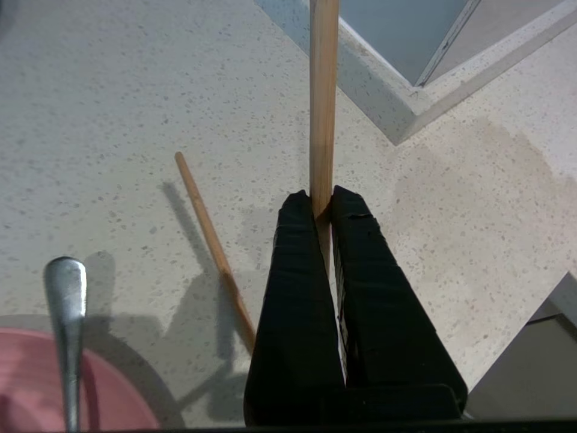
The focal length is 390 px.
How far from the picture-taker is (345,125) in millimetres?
313

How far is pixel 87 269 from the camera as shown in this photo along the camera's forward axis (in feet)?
0.767

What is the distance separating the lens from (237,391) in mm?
218

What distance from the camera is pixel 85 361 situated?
0.205 meters

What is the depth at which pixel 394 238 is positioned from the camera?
0.908ft

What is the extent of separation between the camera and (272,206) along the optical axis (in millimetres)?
272

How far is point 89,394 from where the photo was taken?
199mm

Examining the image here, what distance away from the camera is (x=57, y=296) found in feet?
0.694

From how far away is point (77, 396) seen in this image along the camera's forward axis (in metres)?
0.192
